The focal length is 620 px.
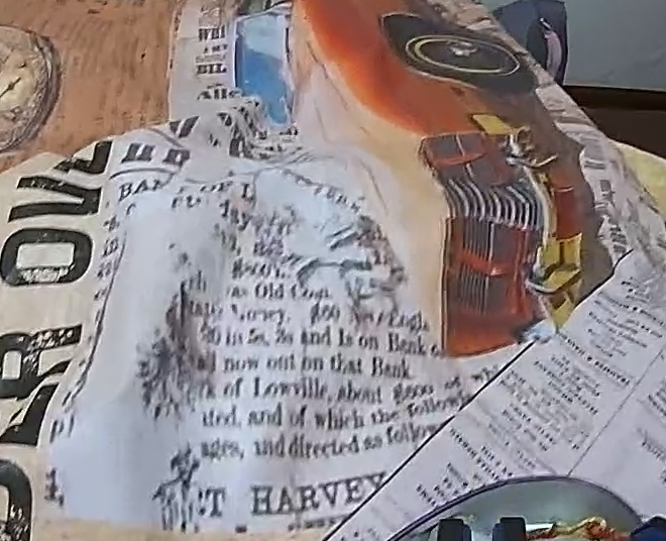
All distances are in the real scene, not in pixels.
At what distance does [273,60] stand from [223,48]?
0.062m

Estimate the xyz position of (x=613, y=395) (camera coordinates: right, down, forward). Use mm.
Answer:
(112, 49, 228)

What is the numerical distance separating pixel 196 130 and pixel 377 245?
15.3 cm

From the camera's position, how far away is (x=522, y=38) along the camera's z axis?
49.85 inches

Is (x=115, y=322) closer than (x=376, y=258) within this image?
Yes

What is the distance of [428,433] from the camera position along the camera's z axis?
21.6 centimetres

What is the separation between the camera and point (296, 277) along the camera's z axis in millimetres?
253

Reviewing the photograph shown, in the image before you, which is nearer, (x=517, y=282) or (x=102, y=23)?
(x=517, y=282)

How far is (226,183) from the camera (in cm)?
26.8

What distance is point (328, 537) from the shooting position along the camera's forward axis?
0.618 ft

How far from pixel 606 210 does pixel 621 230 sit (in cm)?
2.2

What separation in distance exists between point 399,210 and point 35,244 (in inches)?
6.52

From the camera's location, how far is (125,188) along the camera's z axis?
25.9 centimetres

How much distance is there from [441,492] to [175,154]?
0.636 ft

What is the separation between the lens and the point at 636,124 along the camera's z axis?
1.765m

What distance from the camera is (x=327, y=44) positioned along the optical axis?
54.9cm

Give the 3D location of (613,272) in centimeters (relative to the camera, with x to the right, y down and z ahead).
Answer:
(14.2, -0.2, 29.5)

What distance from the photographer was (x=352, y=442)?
21.6cm

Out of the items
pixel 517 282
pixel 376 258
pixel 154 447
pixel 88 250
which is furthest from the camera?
pixel 517 282

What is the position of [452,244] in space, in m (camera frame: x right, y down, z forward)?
(0.055, -0.012, 0.283)

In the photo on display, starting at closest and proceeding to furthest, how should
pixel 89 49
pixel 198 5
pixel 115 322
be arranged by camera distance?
pixel 115 322 < pixel 89 49 < pixel 198 5

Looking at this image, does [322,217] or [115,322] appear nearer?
[115,322]

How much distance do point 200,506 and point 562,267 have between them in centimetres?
21.5
